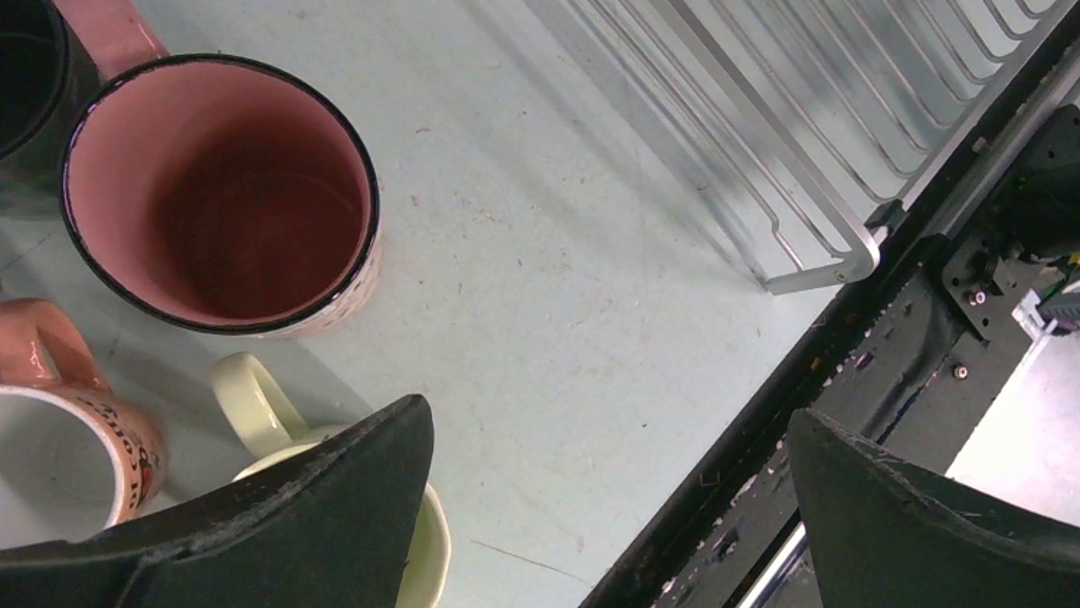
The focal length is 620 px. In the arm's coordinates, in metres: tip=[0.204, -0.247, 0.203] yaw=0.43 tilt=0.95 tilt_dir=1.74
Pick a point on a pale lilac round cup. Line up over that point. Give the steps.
Pale lilac round cup: at (222, 179)
Where the gripper would land: (488, 392)
Gap right in the picture ≈ -0.122 m
Gap up in the picture ≈ 0.099 m
Picture right, in the arm's axes = (cos(yaw), sin(yaw)) = (cos(0.43), sin(0.43)) = (0.909, 0.417)
Picture up, in the arm's axes = (-sin(yaw), cos(yaw)) = (-0.417, 0.909)
Move = gap right * picture right + gap up * picture up = -0.122 * (0.909, 0.417) + 0.099 * (-0.417, 0.909) = (-0.152, 0.039) m
Goal = tip + move = (0.204, -0.247) + (-0.152, 0.039) = (0.052, -0.208) m
Distance to move = sqrt((-0.152)^2 + 0.039^2) = 0.157 m
Lined up already (within 0.02 m)? 0.157 >= 0.02, so no
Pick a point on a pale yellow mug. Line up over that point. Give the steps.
Pale yellow mug: at (272, 431)
Where the gripper would land: (488, 392)
Gap right in the picture ≈ -0.091 m
Gap up in the picture ≈ -0.010 m
Picture right, in the arm's axes = (cos(yaw), sin(yaw)) = (cos(0.43), sin(0.43)) = (0.909, 0.417)
Picture up, in the arm's axes = (-sin(yaw), cos(yaw)) = (-0.417, 0.909)
Move = gap right * picture right + gap up * picture up = -0.091 * (0.909, 0.417) + (-0.010) * (-0.417, 0.909) = (-0.079, -0.047) m
Goal = tip + move = (0.204, -0.247) + (-0.079, -0.047) = (0.125, -0.294) m
Distance to move = sqrt((-0.079)^2 + (-0.047)^2) = 0.092 m
Lined up already (within 0.02 m)? 0.092 >= 0.02, so no
